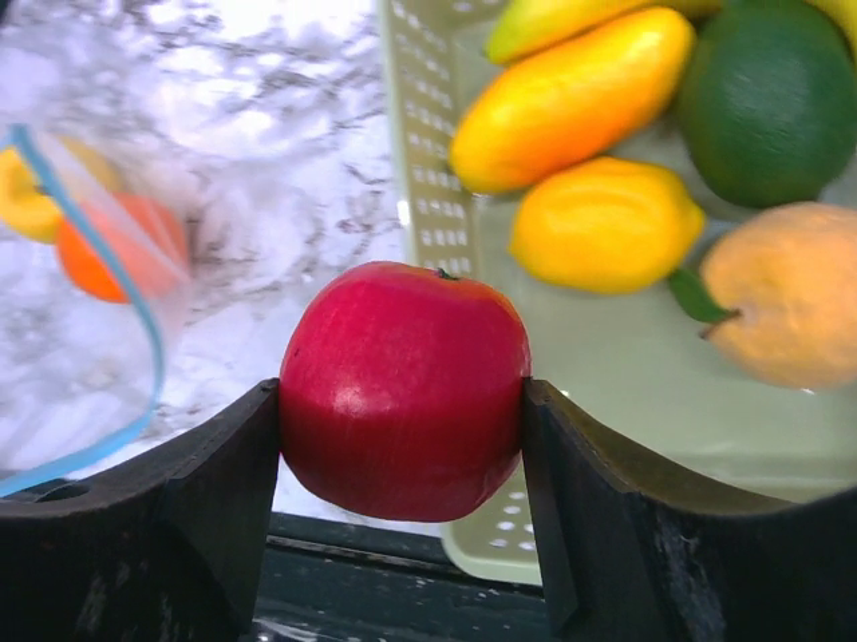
Would the lemon be too wide to fit between fingers spread 2 inches apart? Format: JSON

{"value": true}

To reach the pale orange fruit at 790,294, which way would the yellow-orange fruit at 568,94 need to slide across the image, right or left? Format: JSON

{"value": "right"}

In the image, is the pale orange fruit at 790,294 down or up with respect to the yellow-orange fruit at 568,94? Format: JSON

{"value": "down"}

which direction does the green ball need to be dragged to reach the red apple, right or left? Format: JSON

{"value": "left"}

The red apple is fixed. To meet it, should the yellow-orange fruit at 568,94 go farther from the camera or closer to the camera? Reply with one of those two words. Format: JSON

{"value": "closer"}

